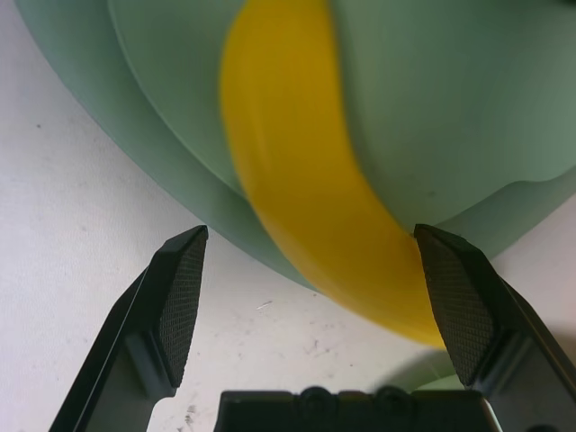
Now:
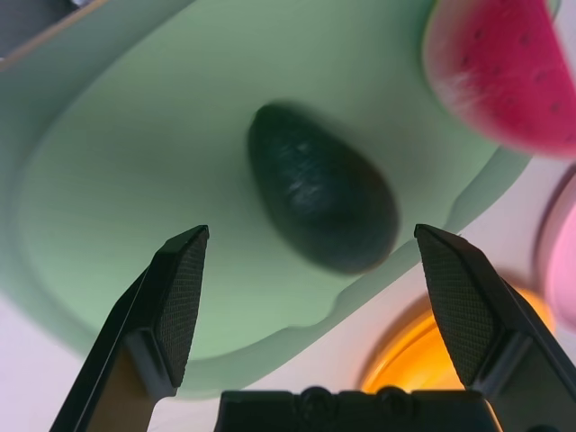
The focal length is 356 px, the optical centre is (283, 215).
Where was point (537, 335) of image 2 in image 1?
on the gripper
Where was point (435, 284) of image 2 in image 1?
on the gripper
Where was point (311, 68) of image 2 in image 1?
out of view
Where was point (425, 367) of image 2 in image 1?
out of view
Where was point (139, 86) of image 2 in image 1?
out of view
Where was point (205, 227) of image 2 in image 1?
on the gripper
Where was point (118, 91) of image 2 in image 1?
out of view
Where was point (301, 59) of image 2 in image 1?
out of view
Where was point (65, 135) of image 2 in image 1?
out of view
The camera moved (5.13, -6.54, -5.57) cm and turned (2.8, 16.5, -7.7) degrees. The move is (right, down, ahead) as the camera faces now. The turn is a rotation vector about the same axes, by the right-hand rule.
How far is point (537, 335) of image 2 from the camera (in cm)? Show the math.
In image 1: it moves with the camera, so can't triangulate
Depth: about 7.5 cm
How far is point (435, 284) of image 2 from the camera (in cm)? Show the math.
In image 1: it moves with the camera, so can't triangulate
Depth: about 11.2 cm
